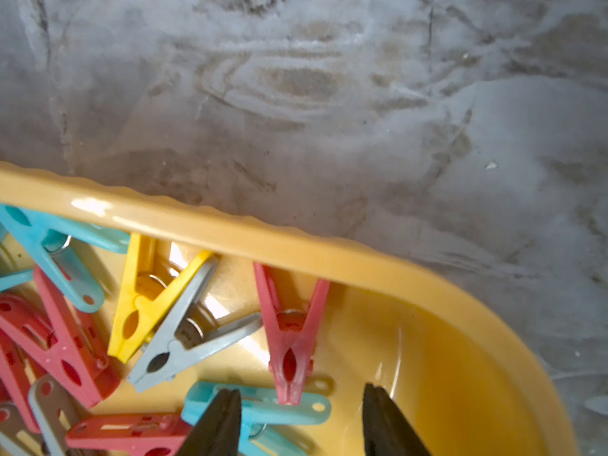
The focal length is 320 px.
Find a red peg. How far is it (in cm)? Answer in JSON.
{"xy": [58, 337], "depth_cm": 12.1}
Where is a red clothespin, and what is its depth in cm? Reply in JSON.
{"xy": [150, 436], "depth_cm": 12.7}
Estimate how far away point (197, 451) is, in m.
0.07
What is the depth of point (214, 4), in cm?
11.3
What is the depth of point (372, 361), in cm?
12.6
